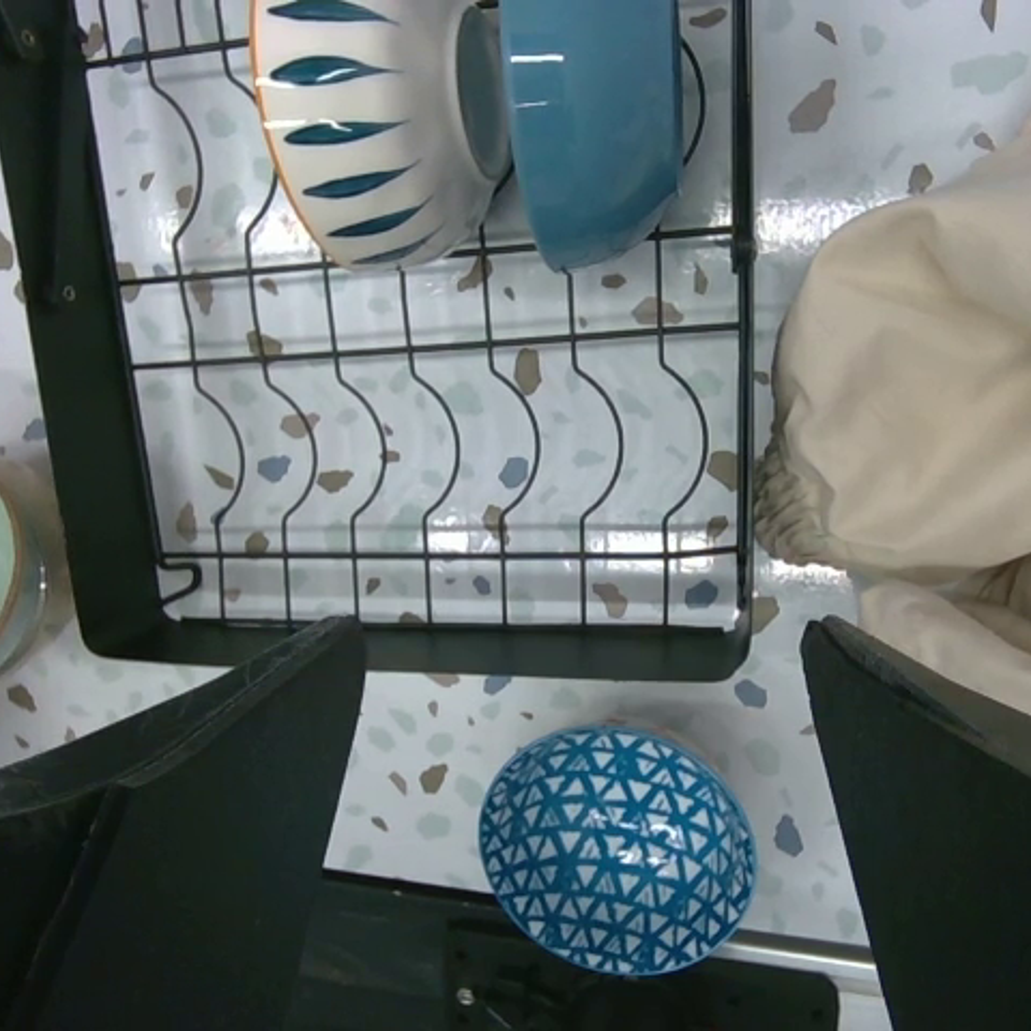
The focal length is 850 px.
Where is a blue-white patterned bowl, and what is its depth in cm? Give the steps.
Pixel: (617, 843)
Endpoints: (482, 850), (754, 850)
Size in pixels = 754 - 482 = 272 px
Physical size ≈ 11.7 cm
Distance from the camera = focal length · physical size / size in pixels = 850 · 11.7 / 272 = 36.6 cm
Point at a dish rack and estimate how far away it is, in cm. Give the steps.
Pixel: (477, 452)
Endpoints: (33, 340), (750, 340)
Size in pixels = 750 - 33 = 717 px
Physical size ≈ 29.2 cm
Distance from the camera = focal length · physical size / size in pixels = 850 · 29.2 / 717 = 34.6 cm
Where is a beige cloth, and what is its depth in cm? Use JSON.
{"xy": [1017, 374], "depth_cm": 27.3}
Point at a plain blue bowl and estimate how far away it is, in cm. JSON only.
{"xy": [593, 65], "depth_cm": 23.2}
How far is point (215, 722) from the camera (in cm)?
9.5
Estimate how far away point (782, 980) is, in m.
0.406
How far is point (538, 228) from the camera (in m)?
0.263
